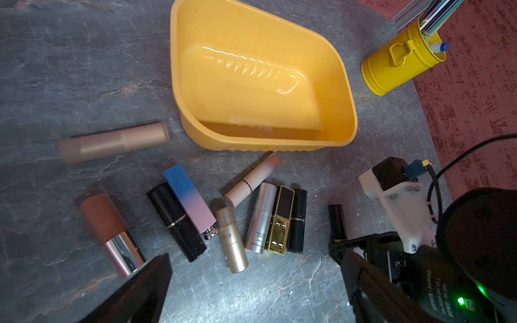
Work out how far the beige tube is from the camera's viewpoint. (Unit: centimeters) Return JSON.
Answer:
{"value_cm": 17.0}
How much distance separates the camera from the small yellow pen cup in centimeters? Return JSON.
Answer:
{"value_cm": 36.2}
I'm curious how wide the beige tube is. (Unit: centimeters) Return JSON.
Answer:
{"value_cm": 2.1}
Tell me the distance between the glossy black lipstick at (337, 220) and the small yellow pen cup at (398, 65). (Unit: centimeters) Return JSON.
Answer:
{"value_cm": 32.1}
